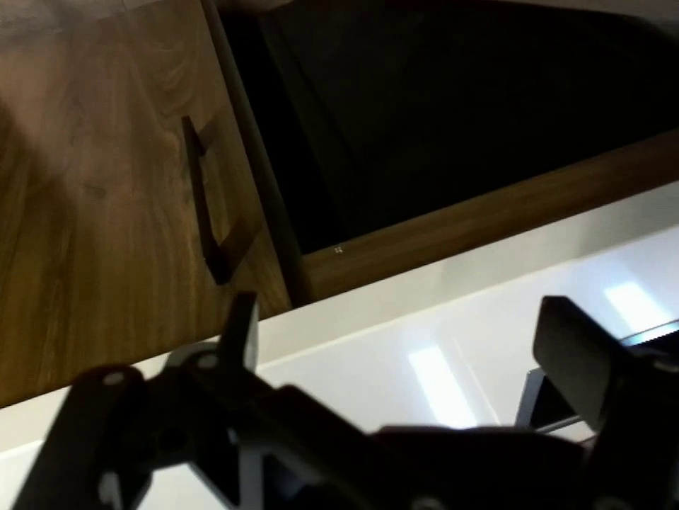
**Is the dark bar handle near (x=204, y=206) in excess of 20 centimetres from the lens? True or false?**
true

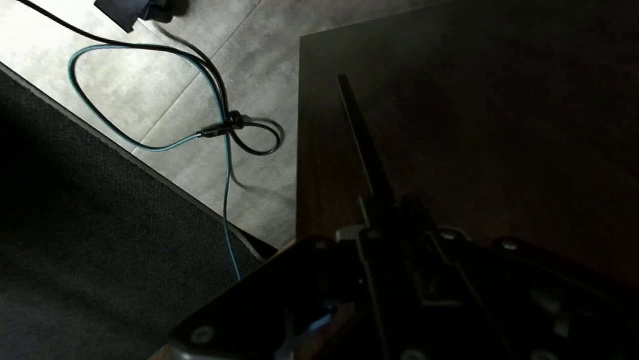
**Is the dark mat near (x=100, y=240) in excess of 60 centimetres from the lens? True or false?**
true

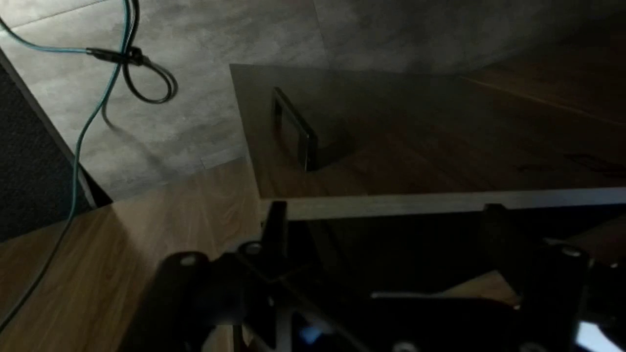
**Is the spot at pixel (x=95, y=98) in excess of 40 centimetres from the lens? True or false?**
true

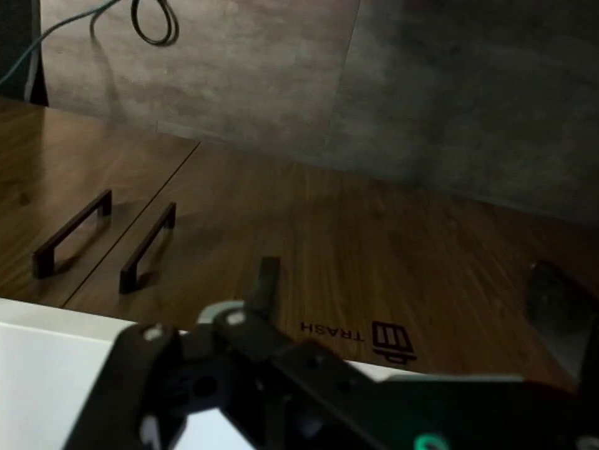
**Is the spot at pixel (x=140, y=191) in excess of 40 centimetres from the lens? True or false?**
true

